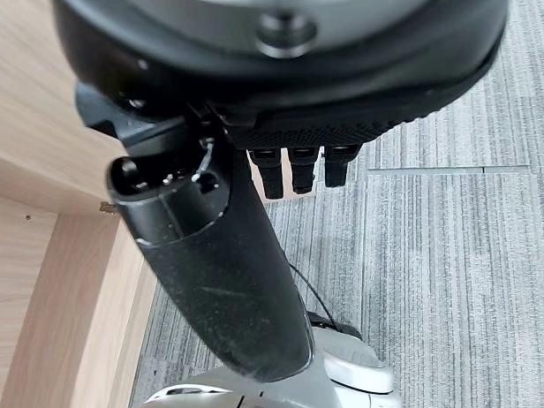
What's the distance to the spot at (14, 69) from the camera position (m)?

Around 0.259m.

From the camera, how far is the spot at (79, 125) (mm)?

I'd estimate 333mm.

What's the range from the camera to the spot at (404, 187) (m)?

The spot at (404, 187) sits about 0.613m away.

